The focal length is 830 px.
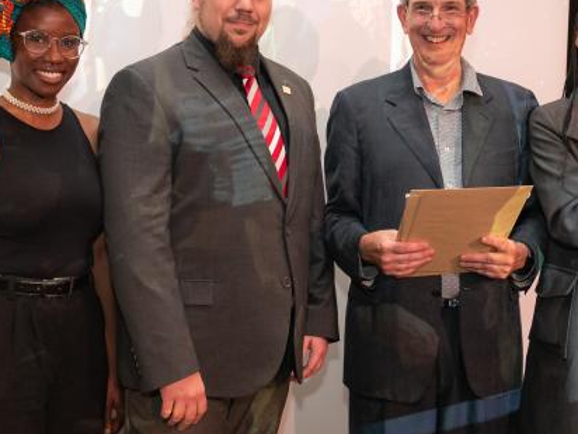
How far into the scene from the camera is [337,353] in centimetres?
308

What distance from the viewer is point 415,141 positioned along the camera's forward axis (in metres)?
2.14

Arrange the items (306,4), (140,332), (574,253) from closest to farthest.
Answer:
(140,332) < (574,253) < (306,4)

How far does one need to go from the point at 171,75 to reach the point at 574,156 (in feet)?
3.47

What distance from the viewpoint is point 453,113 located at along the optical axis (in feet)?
7.26

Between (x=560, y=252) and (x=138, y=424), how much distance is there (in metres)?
1.16

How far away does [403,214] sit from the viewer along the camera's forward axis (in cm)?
197

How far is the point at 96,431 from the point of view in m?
2.01

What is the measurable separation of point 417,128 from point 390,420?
0.76 meters

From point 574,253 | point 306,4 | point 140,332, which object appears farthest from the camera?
point 306,4

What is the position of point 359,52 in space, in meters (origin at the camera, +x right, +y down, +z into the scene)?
(0.25, -0.59, 2.94)

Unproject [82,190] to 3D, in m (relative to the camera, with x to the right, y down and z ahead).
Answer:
(-0.47, -0.06, 1.91)

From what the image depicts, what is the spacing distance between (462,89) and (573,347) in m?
0.73

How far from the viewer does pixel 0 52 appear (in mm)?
1938

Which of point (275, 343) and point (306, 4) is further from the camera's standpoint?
point (306, 4)

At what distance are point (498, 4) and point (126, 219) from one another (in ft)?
6.96

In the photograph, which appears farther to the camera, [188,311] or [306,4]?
[306,4]

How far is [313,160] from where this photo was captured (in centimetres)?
209

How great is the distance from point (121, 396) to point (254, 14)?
100cm

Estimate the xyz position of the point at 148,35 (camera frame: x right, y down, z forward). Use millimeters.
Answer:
(-416, -535, 2443)

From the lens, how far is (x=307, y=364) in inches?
86.0

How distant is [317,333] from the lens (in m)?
2.20
